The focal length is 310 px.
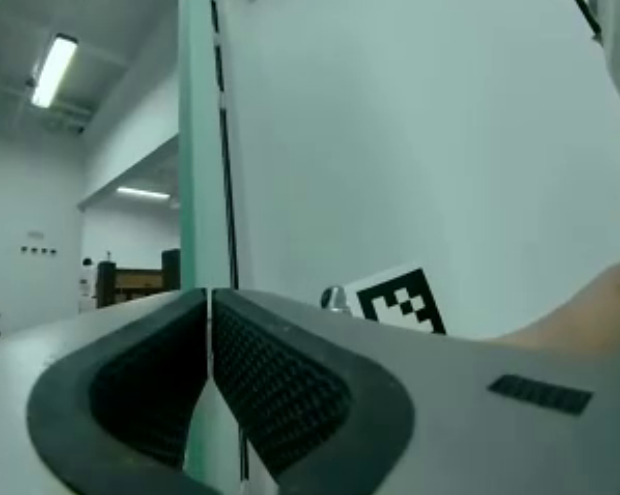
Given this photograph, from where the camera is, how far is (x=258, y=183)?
109.5 centimetres

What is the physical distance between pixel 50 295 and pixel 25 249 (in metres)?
0.660

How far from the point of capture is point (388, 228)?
0.993 metres

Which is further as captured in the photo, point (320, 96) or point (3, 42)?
point (3, 42)

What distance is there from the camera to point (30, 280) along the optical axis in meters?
2.923

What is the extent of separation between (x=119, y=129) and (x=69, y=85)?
1.462 metres

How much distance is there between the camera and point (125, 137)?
7.608ft

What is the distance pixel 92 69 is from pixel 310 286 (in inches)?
141.01

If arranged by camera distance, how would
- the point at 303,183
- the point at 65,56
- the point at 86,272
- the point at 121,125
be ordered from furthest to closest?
the point at 86,272
the point at 121,125
the point at 65,56
the point at 303,183

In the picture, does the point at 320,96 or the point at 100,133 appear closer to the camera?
the point at 320,96

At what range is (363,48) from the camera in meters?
0.999

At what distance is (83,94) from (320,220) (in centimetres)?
385.7

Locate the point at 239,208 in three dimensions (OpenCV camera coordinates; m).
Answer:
(-0.224, -0.122, 1.005)

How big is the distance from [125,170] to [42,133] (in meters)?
2.236

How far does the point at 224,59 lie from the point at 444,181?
906mm

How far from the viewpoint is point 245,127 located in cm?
108.3

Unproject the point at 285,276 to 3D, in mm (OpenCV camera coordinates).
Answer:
(-85, 103, 1152)

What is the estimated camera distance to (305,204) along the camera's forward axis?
1.150 metres

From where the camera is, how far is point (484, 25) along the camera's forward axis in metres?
0.779

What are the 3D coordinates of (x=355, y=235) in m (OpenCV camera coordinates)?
(0.145, -0.037, 1.052)

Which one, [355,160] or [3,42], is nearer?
[355,160]

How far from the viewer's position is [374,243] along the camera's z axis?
101.9 centimetres

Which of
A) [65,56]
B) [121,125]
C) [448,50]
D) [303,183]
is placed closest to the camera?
[448,50]
